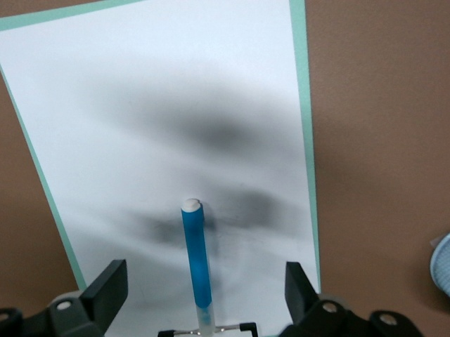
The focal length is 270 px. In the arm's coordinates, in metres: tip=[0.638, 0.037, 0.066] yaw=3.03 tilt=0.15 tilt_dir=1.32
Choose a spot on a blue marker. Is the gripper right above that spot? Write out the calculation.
Blue marker: at (193, 215)
Where the gripper would land: (214, 220)
Offset right in the image ≈ -0.016 m
Offset up in the image ≈ 0.010 m
Image right, in the arm's axes = (cos(yaw), sin(yaw)) = (cos(3.03), sin(3.03)) = (-0.994, 0.111)
Image up, in the arm's axes = (-sin(yaw), cos(yaw)) = (-0.111, -0.994)
Move = offset right · image right + offset up · image up = -0.016 · (-0.994, 0.111) + 0.010 · (-0.111, -0.994) = (0.015, -0.012) m
Goal = tip + move = (0.638, 0.037) + (0.015, -0.012) = (0.653, 0.025) m
Length of the move = √(0.015² + (-0.012)²) = 0.019 m
Lined up (within 0.02 m)? 0.019 < 0.02, so yes
